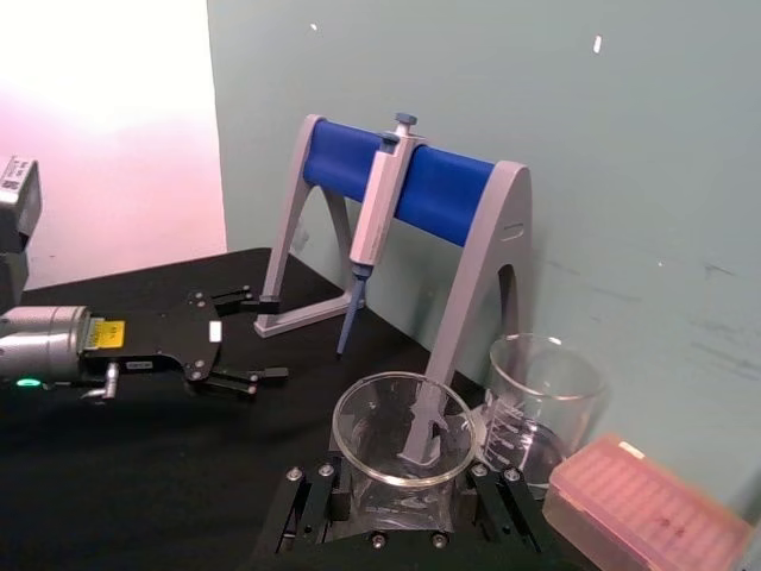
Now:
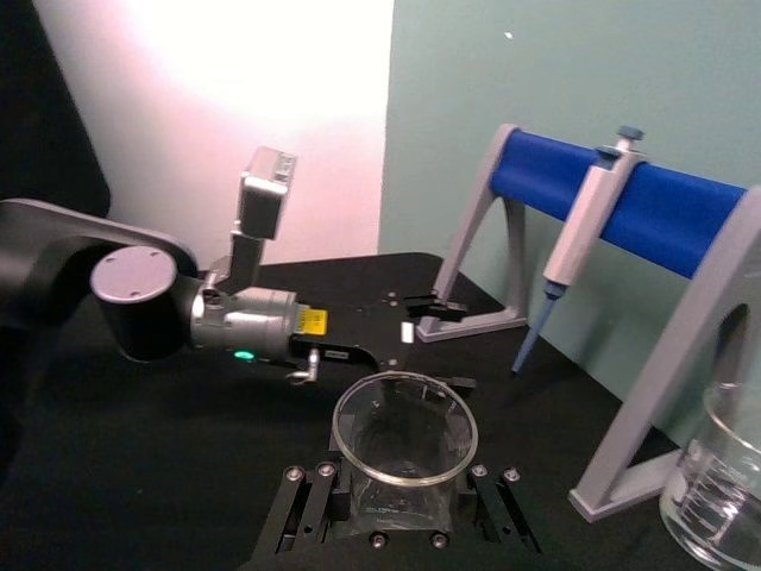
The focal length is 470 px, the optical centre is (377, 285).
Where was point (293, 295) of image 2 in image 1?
[81, 309]
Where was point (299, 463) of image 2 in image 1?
[119, 485]
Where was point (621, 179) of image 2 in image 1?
[403, 161]
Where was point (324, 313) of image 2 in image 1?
[120, 324]
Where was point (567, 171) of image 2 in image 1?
[365, 158]
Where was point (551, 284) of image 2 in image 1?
[357, 266]
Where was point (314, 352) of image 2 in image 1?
[112, 367]
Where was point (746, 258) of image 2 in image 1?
[499, 225]
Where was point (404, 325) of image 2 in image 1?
[212, 324]
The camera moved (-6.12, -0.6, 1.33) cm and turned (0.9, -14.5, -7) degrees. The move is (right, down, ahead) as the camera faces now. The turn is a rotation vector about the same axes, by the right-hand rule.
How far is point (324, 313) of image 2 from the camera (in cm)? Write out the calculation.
Match in image 1: (120, 324)
Lens distortion: small
With the camera's turn undone = (120, 324) rotated by (-0.9, 14.5, 7) degrees = (255, 306)
Disparity in x = 255 - 324 = -69 px
Pixels from centre = 255 - 377 = -122 px
Depth = (focal length × move right - pixels from centre × move ahead) / disparity = (470 × (-6.12) - (-122) × 1.33) / (-69) = (-2876.4 - (-162.26)) / (-69) = -2714.14 / (-69) = 39.3 cm
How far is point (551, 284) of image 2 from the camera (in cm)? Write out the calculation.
Match in image 1: (357, 266)
Lens distortion: small
With the camera's turn undone = (357, 266) rotated by (-0.9, 14.5, 7) degrees = (479, 278)
Disparity in x = 479 - 551 = -72 px
Pixels from centre = 479 - 377 = 102 px
Depth = (focal length × move right - pixels from centre × move ahead) / disparity = (470 × (-6.12) - 102 × 1.33) / (-72) = (-2876.4 - 135.66) / (-72) = -3012.06 / (-72) = 41.8 cm
